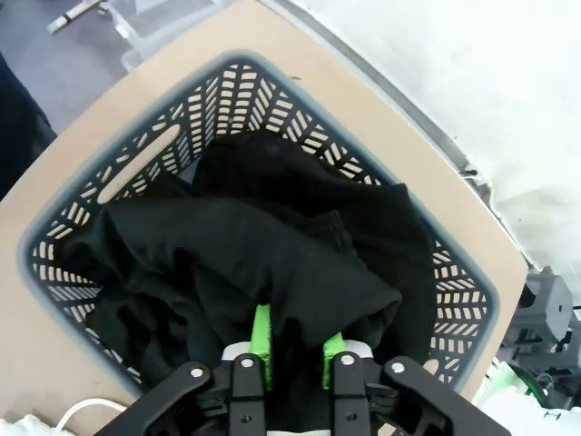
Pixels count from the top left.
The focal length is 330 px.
Which is the closer of the two, the spot at (222, 250) or the basket near (458, 313)? Answer: Should be the spot at (222, 250).
In this image, is the spot at (109, 25) over 61 centimetres away from the camera? Yes or no? Answer: Yes.
Looking at this photo, is the spot at (22, 288) or the spot at (422, 42) farther from where the picture was taken? Answer: Farther: the spot at (422, 42)
Could you tell me how far apart the spot at (423, 42) and the basket near (458, 313) really are in cm? Answer: I'd say 132.9 centimetres.
ok so the spot at (530, 286) and the spot at (359, 64), which one is further away from the camera in this shot Answer: The spot at (359, 64) lies farther out.
From this vantage point, how far off is the spot at (423, 42) in cm? Answer: About 119.6 centimetres from the camera.
What is the direct line distance between the spot at (422, 42) and the spot at (359, 64) in cm? Answer: Best guess: 38.0 centimetres.
